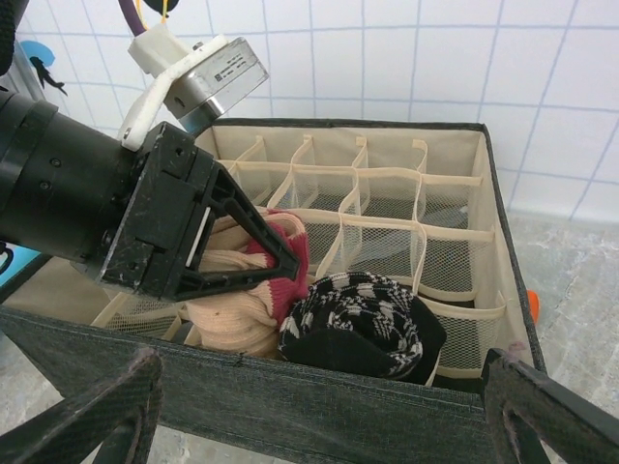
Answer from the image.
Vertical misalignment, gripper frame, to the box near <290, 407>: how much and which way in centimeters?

Go 9.2 centimeters down.

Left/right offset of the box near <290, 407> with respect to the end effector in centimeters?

It's 1.4 centimeters to the left.

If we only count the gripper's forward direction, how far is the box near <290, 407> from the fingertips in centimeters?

6.4 centimeters ahead.

